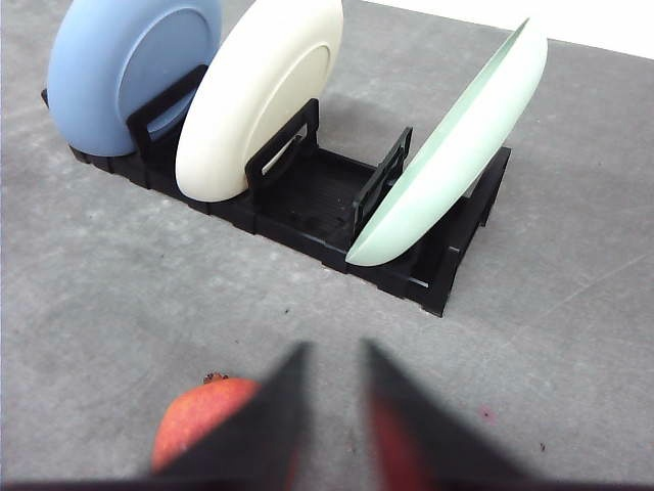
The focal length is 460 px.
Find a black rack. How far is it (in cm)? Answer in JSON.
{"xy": [314, 202], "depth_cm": 42.6}
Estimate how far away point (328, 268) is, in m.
0.384
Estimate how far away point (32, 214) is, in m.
0.430
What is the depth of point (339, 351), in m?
0.336
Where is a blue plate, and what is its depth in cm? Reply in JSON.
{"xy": [119, 51], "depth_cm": 33.7}
